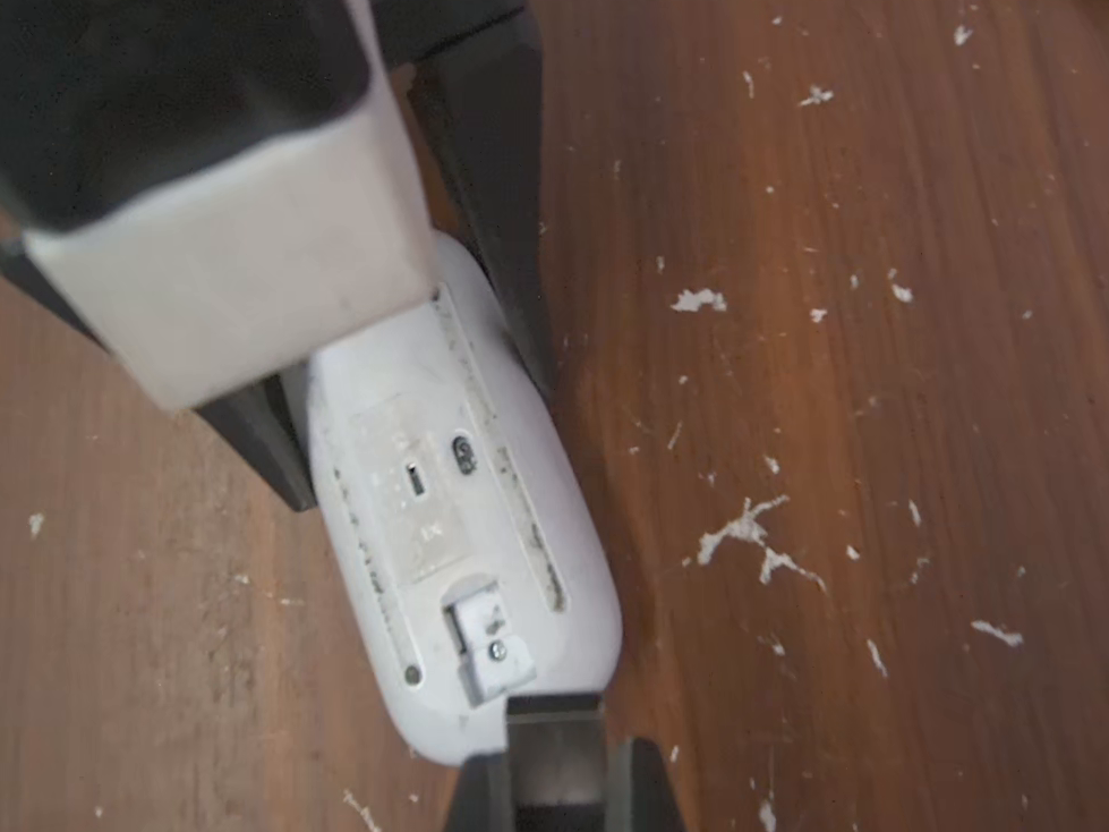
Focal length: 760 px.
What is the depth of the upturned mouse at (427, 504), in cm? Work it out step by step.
True size: about 5.5 cm
Edges: (330, 538), (566, 458)
Apparent size = sqrt((566 - 330)^2 + (538 - 458)^2) = 249 px
Distance from the camera = focal length * true size / apparent size = 760 * 5.5 / 249 = 16.8 cm
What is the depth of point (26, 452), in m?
0.19
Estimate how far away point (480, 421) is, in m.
0.17
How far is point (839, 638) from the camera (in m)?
0.18
